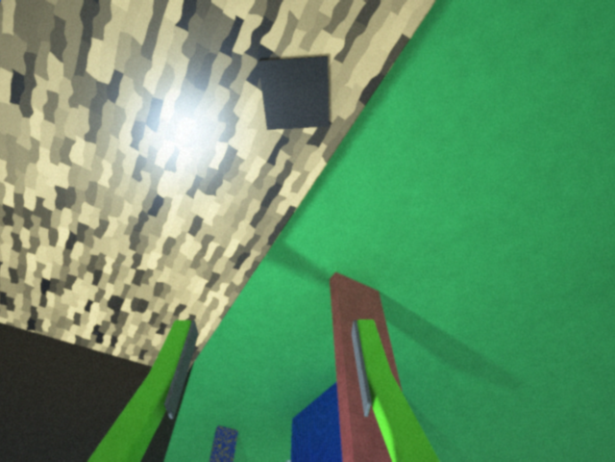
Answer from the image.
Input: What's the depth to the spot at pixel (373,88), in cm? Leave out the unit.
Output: 36.6
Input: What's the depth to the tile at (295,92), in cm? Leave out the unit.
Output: 36.5
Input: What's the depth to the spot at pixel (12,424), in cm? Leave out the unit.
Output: 51.9
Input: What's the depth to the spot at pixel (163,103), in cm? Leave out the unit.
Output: 37.6
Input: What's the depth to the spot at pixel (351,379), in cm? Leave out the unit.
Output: 104.3
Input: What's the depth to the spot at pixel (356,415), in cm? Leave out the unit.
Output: 95.8
